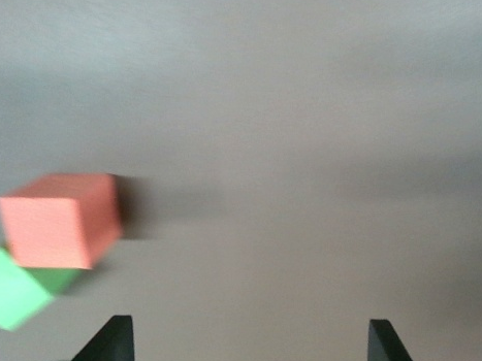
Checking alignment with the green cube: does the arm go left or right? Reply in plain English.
The green cube? left.
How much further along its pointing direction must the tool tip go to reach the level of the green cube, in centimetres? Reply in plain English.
Looks like 16.2cm.
